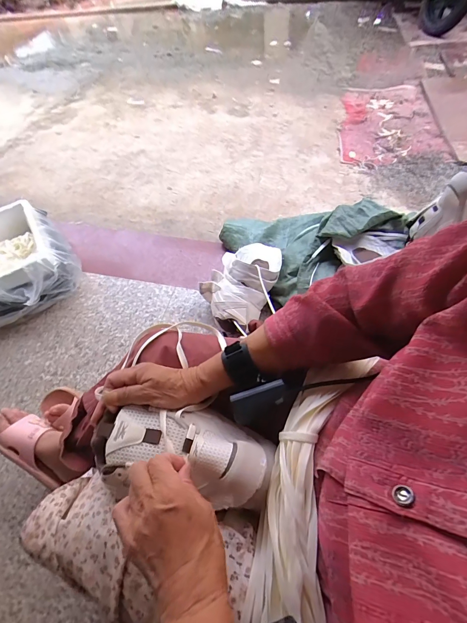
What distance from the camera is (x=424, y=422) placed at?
0.693 feet

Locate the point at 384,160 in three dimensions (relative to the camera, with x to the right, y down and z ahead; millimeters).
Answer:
(808, -806, 1655)

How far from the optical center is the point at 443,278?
0.24 m

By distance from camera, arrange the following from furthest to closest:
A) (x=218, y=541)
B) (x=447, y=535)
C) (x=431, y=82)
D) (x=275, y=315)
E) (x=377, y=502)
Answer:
1. (x=431, y=82)
2. (x=275, y=315)
3. (x=218, y=541)
4. (x=377, y=502)
5. (x=447, y=535)

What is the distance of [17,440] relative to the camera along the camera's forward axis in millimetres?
630

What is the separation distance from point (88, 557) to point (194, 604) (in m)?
0.16

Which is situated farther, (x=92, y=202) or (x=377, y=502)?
(x=92, y=202)

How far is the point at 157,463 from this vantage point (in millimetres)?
302

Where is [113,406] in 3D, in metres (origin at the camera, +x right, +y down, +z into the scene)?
(-0.148, 0.117, 0.382)

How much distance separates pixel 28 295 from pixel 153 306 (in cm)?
36.4

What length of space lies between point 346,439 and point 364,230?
2.361 ft

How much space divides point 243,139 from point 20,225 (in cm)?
129.8

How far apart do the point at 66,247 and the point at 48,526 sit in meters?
0.92

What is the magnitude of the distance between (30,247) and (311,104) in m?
2.19

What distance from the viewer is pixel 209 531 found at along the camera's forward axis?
264 mm

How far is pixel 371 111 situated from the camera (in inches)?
81.25

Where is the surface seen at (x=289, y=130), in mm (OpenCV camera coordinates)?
(338, -1099, 1883)

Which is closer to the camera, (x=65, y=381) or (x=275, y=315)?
(x=275, y=315)

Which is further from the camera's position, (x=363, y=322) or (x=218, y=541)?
(x=363, y=322)

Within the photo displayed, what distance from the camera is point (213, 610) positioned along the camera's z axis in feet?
0.75

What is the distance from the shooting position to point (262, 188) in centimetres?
146.7

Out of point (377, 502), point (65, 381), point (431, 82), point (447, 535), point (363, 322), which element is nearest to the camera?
point (447, 535)

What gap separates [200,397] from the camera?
1.248ft
